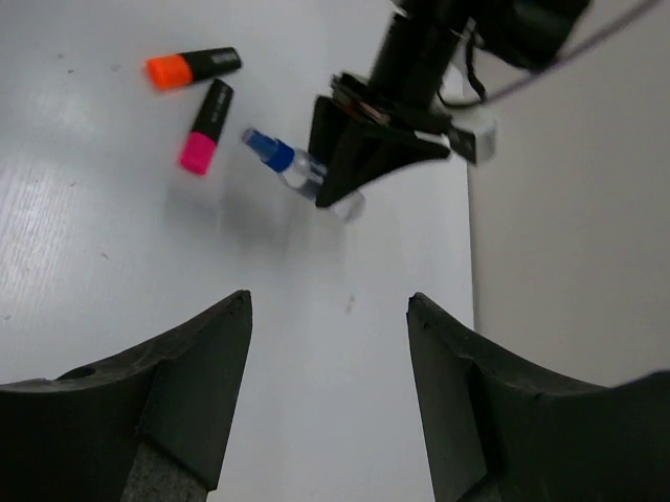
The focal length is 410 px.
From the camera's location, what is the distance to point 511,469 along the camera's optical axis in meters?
0.062

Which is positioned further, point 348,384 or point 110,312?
point 348,384

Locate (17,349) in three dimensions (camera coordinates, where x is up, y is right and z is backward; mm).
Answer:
(-67, -216, -268)

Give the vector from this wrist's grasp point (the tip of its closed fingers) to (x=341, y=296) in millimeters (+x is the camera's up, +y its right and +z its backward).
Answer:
(-39, 3, -343)

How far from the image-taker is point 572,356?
1.954 ft

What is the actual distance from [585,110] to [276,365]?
25.08 inches

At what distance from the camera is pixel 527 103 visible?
756 millimetres

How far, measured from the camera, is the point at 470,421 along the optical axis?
7.4cm

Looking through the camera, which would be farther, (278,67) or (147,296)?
(278,67)

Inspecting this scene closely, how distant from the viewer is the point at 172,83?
1.230ft

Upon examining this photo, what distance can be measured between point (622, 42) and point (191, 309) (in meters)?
0.759

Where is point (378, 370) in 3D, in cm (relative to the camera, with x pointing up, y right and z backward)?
(-15.3, 4.3, -51.2)

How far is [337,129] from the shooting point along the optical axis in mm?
348

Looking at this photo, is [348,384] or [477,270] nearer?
[348,384]

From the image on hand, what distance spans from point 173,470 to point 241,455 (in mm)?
318

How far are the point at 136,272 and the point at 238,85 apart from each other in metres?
0.230

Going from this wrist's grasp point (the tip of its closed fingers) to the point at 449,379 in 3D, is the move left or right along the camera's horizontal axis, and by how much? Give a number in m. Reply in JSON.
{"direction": "right", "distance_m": 0.029}

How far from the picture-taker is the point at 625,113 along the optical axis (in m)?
0.624

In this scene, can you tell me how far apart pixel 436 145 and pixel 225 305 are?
259mm

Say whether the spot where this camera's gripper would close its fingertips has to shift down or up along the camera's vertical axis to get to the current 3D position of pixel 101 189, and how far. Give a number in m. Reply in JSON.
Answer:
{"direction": "up", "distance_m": 0.065}

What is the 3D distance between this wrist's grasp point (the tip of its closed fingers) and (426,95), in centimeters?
22.8

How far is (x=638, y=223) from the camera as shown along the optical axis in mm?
576

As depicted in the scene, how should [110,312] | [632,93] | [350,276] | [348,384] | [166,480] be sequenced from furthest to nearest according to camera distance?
[632,93]
[350,276]
[348,384]
[110,312]
[166,480]

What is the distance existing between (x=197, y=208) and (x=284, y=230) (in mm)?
100

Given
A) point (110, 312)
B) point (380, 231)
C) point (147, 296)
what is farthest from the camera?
point (380, 231)

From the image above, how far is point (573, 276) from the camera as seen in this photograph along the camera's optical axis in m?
0.623

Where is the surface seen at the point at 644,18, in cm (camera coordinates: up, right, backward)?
(36.2, 47.2, -64.0)
